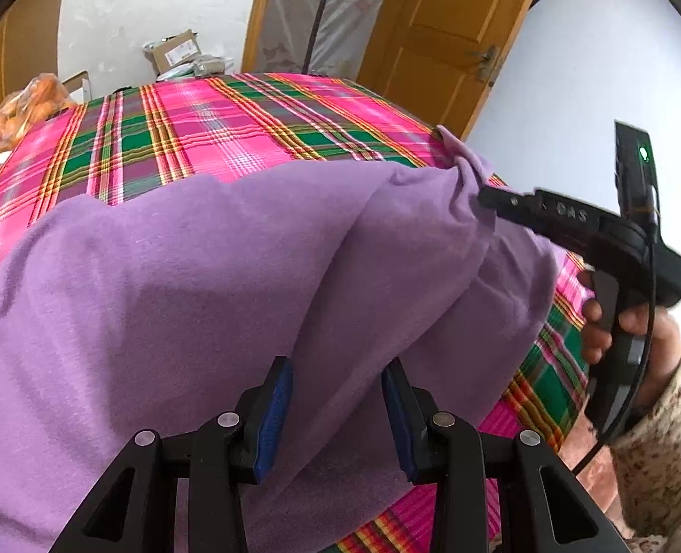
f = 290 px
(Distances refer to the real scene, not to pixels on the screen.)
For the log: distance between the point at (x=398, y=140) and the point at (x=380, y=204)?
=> Roughly 24.1 centimetres
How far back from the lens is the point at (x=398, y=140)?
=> Roughly 37.5 centimetres
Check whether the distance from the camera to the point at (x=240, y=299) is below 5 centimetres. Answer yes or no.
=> No
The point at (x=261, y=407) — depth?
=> Roughly 8.0 centimetres
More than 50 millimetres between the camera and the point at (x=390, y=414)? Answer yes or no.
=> Yes
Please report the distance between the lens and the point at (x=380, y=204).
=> Roughly 19.0 centimetres
